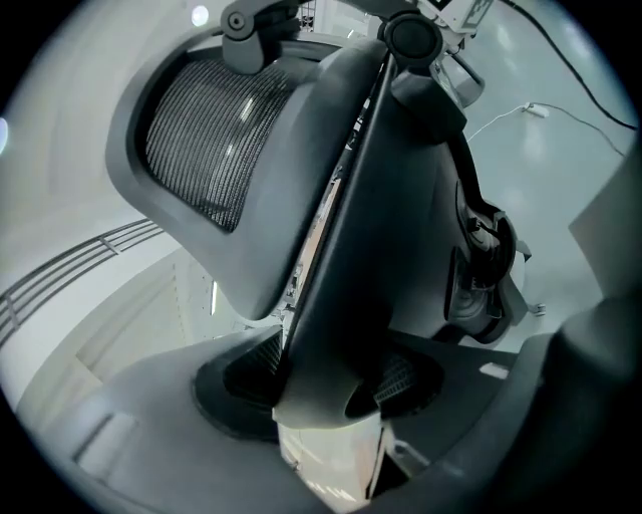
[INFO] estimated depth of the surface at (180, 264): 6 ft
